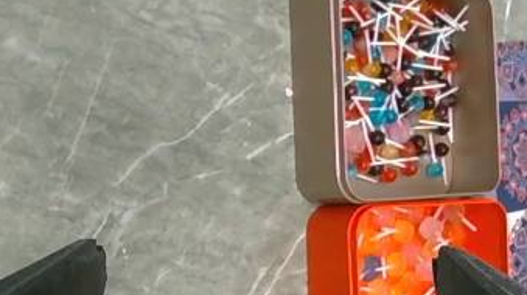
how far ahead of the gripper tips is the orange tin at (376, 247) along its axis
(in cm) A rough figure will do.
21
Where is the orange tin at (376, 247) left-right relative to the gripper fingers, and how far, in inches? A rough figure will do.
3 to the right
